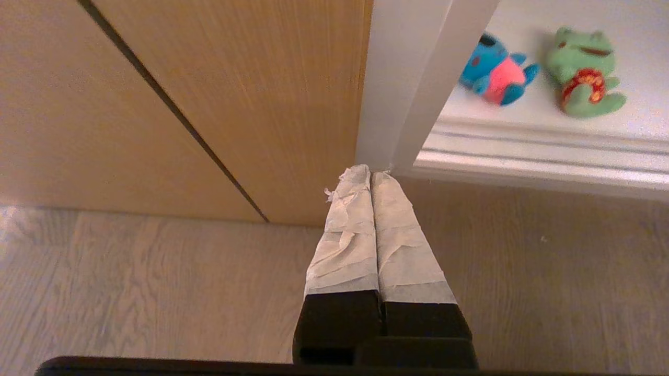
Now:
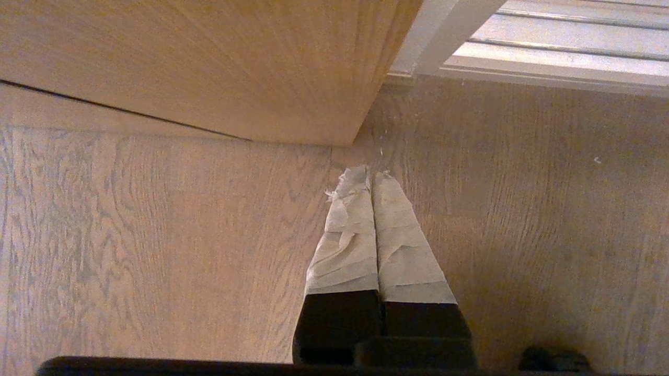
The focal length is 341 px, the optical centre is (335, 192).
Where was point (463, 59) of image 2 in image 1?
[425, 162]
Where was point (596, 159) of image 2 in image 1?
[542, 238]
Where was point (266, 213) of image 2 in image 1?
[275, 284]
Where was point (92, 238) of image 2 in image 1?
[119, 305]
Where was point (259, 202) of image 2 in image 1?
[270, 273]
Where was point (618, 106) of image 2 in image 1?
[549, 198]
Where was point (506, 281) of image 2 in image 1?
[489, 348]
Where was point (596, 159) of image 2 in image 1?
[543, 238]
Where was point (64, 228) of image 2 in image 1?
[96, 296]
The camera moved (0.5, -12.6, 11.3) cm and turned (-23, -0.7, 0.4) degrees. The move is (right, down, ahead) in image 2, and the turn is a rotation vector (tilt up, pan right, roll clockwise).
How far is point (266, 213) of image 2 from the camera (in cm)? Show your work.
In image 1: (275, 284)
Lens distortion: small
With the camera's turn undone = (275, 284) rotated by (23, 0.7, -0.4) degrees = (281, 145)
Parallax in y = 145 - 213 = -68 px
Pixels from centre = 145 - 192 = -47 px
Depth = (focal length × move down - pixels from centre × move ahead) / parallax = (341 × (-12.6) - (-47) × 11.3) / (-68) = (-4296.6 - (-531.1)) / (-68) = -3765.5 / (-68) = 55.4 cm
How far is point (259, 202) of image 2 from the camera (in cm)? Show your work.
In image 1: (270, 273)
Lens distortion: small
With the camera's turn undone = (270, 273) rotated by (23, 0.7, -0.4) degrees = (275, 135)
Parallax in y = 135 - 202 = -67 px
Pixels from centre = 135 - 192 = -57 px
Depth = (focal length × move down - pixels from centre × move ahead) / parallax = (341 × (-12.6) - (-57) × 11.3) / (-67) = (-4296.6 - (-644.1)) / (-67) = -3652.5 / (-67) = 54.5 cm
